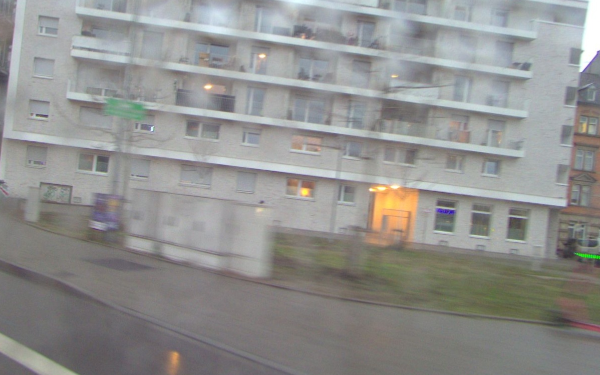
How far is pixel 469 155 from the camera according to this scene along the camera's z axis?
3697cm

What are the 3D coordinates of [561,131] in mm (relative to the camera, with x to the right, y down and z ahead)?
(18949, -3904, 38174)

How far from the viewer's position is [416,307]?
26.5 ft

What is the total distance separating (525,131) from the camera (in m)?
37.7

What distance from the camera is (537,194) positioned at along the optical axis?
37.7 m

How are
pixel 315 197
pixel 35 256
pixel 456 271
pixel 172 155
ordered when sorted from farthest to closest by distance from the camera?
1. pixel 315 197
2. pixel 172 155
3. pixel 456 271
4. pixel 35 256

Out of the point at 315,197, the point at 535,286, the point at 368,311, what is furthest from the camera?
the point at 315,197

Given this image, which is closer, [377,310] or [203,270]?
[377,310]

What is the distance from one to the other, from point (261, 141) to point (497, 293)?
80.5 ft

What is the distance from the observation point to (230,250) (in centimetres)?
947

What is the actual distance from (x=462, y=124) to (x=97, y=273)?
109ft

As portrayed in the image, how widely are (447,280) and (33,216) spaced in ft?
42.1

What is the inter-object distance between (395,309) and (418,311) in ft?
1.20

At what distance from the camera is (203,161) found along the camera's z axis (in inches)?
1326

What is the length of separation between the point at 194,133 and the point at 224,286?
88.7 feet

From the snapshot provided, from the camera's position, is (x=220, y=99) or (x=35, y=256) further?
(x=220, y=99)

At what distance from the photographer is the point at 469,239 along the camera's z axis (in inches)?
1470

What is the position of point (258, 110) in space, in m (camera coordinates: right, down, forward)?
(-2.90, -5.09, 34.09)

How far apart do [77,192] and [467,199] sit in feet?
91.7

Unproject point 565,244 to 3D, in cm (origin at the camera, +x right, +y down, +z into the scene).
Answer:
(2420, 515, 4776)

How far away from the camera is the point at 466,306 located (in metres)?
9.10

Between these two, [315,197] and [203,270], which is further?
[315,197]

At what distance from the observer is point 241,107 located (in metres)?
34.3
